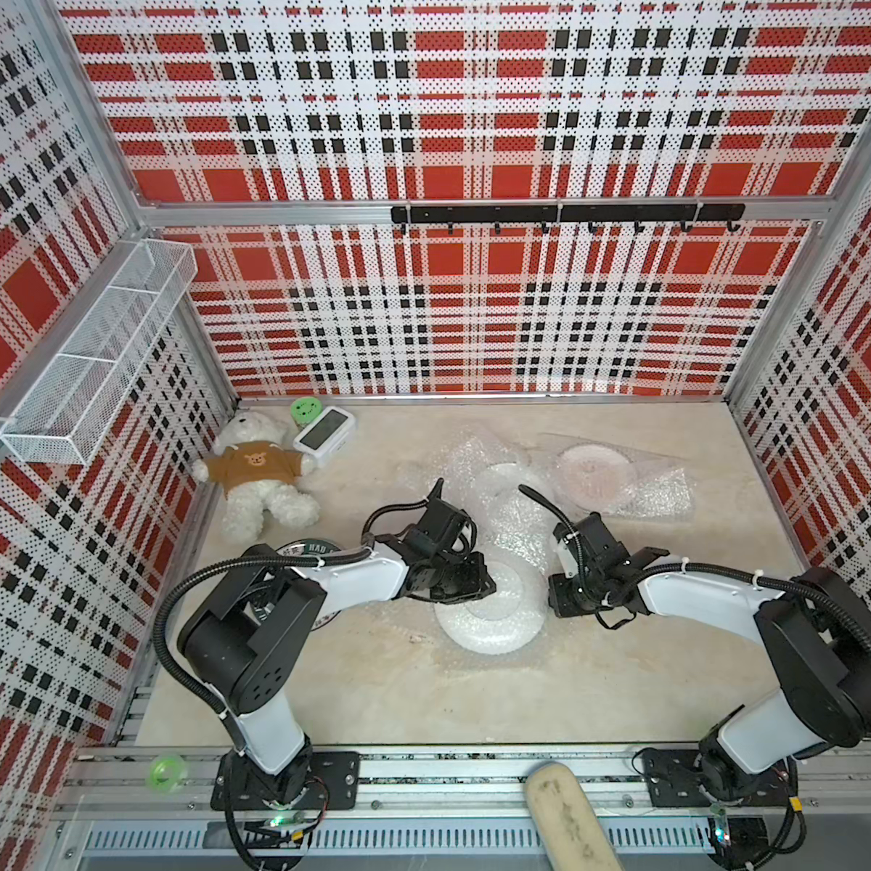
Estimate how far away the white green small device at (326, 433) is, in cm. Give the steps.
Real span ~ 13.2 cm
Opposite edges: (304, 455), (348, 411)
Span in the image = sqrt((348 - 304)**2 + (455 - 411)**2) = 62 px
Focal length ~ 530 px
Distance from the camera = focal length * real span / span in the image = 530 * 13.2 / 62 = 112.8 cm
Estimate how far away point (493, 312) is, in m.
1.120
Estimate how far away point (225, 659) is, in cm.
47.0
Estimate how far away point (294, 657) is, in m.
0.497
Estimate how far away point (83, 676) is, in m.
0.793
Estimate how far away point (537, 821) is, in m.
0.693
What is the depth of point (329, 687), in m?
0.843
